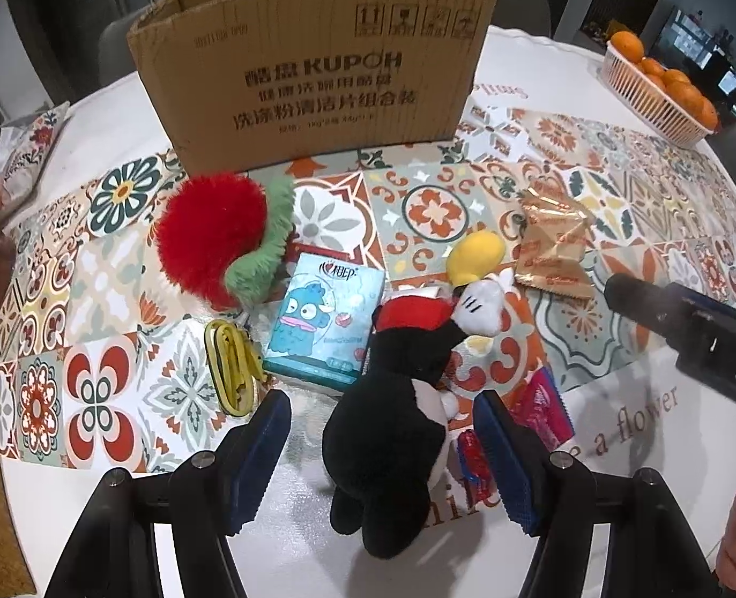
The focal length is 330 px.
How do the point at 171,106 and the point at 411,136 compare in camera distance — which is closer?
the point at 171,106

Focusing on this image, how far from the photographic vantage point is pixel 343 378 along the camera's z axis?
0.162 m

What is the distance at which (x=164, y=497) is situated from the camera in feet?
0.206

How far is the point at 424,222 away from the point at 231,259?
137 millimetres

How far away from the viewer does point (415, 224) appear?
22.9 centimetres

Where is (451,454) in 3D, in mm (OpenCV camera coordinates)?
(47, 89, 171)

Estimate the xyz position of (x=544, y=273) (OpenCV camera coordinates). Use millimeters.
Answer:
(120, -18, 203)

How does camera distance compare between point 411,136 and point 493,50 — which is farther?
point 493,50

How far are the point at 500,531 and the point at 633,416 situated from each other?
5.32 inches

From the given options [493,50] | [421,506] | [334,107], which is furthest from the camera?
[493,50]

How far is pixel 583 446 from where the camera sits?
17.1 centimetres

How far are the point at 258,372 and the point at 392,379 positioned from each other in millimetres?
87

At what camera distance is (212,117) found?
0.601 feet

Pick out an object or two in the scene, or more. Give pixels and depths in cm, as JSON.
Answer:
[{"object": "blue tissue pack", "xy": [327, 322], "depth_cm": 17.1}, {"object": "open cardboard box", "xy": [311, 81], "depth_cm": 18.1}, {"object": "yellow strap", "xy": [233, 365], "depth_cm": 16.8}, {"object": "black plush mouse", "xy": [391, 429], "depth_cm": 12.0}]

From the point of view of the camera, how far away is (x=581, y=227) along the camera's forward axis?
0.635 ft

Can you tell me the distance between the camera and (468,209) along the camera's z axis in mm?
236

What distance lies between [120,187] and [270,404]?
11.61 inches

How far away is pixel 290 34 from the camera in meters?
0.143
